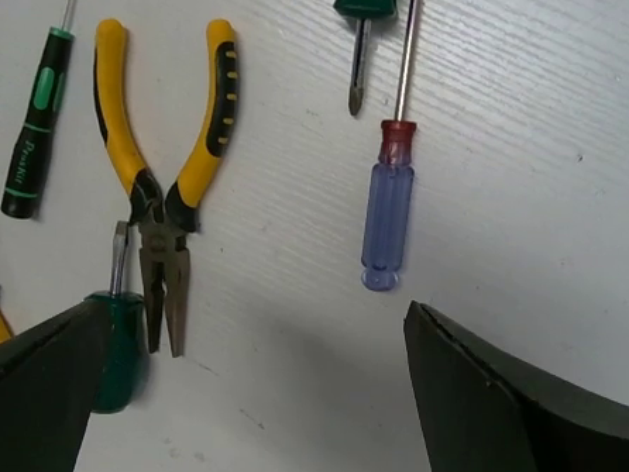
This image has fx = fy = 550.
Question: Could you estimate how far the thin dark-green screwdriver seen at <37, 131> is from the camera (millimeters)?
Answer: 272 millimeters.

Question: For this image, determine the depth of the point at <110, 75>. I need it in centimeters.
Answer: Around 25.7 centimeters.

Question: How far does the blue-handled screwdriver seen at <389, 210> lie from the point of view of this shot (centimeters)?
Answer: 24.1 centimeters, roughly.

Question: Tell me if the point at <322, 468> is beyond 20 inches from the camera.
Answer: no

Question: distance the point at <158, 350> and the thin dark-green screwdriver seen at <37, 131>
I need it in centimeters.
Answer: roughly 12.8 centimeters

